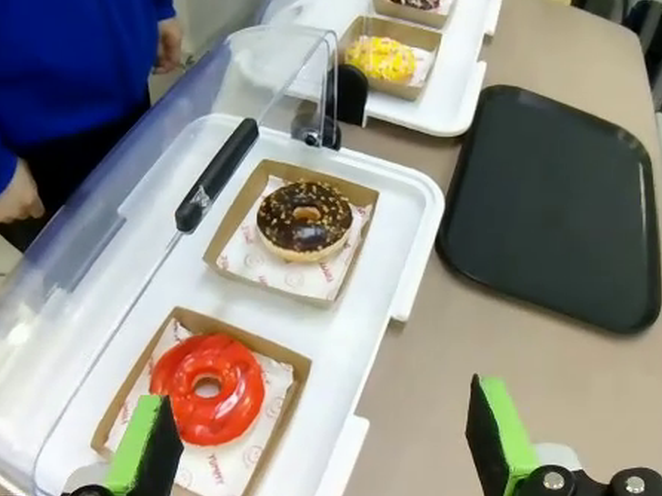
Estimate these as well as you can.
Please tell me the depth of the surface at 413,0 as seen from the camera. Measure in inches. 31.2 inches
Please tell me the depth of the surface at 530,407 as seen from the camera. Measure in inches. 17.7 inches
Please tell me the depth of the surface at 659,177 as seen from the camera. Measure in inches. 25.5 inches
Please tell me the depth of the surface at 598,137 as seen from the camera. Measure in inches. 26.9 inches
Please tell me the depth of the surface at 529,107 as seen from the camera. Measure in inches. 27.8 inches
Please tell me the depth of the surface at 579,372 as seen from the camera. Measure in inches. 18.6 inches
